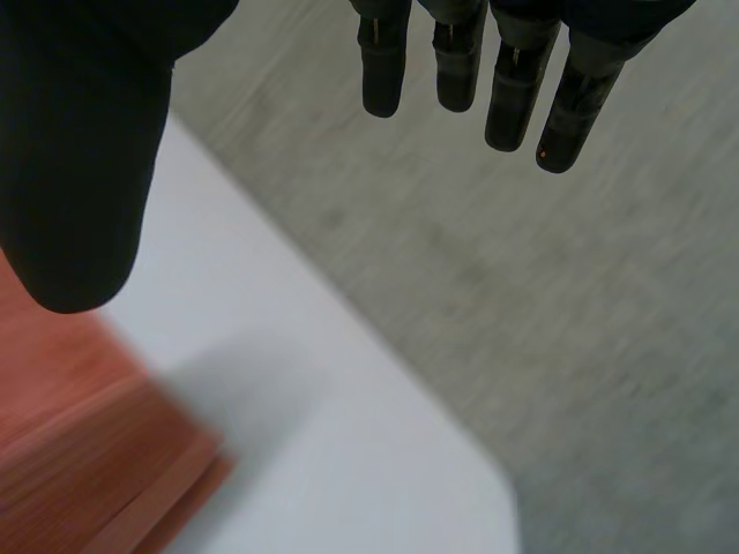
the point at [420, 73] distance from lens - 568 millimeters
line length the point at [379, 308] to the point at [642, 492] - 423 millimeters
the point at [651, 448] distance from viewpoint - 580 millimeters
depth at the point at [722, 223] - 515 millimeters
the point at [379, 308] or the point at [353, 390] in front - the point at [353, 390]
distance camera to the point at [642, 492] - 593 millimeters
